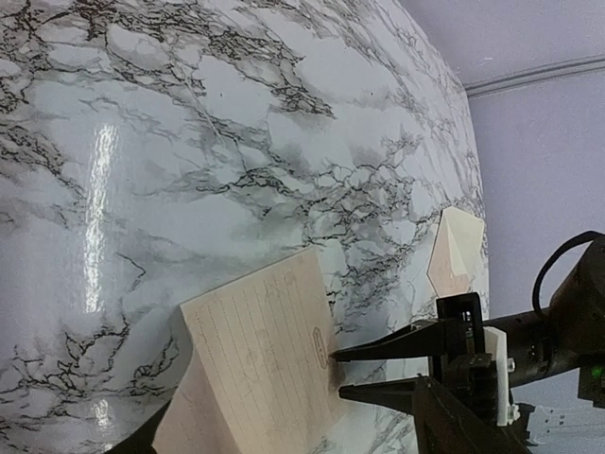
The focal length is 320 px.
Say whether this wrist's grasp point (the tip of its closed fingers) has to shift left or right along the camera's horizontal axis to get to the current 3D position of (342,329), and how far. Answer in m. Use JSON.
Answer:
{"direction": "right", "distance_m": 0.025}

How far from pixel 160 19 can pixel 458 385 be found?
243 mm

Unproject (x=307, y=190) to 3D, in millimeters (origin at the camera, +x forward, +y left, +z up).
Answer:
(221, 1, 30)

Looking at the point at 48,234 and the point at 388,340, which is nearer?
the point at 48,234

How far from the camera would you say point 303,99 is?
0.228 metres

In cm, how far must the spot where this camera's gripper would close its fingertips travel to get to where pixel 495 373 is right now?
8.1

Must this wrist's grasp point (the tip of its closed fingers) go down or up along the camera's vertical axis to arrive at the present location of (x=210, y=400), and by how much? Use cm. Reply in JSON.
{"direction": "down", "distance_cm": 3.7}

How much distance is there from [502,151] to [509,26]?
1.026ft

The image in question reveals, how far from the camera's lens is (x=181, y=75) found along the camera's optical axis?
155mm

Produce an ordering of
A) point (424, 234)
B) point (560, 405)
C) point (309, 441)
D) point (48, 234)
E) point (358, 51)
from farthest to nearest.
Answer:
1. point (560, 405)
2. point (424, 234)
3. point (358, 51)
4. point (309, 441)
5. point (48, 234)

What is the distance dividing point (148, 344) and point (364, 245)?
7.37 inches

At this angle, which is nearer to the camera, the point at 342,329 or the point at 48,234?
the point at 48,234

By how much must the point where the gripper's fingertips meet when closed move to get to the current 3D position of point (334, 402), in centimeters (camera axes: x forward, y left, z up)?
(12.8, -1.9, -7.6)

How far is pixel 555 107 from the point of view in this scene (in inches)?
23.10

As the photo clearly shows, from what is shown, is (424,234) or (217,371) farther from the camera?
(424,234)

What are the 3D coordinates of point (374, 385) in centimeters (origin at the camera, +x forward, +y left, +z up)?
(21.4, -4.9, -11.2)

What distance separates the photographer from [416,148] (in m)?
0.375

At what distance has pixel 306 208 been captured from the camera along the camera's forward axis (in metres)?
0.219

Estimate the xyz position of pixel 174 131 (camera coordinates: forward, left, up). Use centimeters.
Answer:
(15.1, 7.0, 5.3)

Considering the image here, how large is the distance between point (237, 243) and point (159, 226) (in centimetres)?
4.7

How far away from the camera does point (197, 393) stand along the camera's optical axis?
14.6cm

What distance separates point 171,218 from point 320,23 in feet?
0.763

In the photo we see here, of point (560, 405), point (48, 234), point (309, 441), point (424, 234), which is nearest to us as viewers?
point (48, 234)

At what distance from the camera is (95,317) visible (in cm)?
11.5

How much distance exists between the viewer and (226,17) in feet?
0.584

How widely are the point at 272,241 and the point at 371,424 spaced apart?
0.200m

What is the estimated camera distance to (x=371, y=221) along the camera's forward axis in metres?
0.279
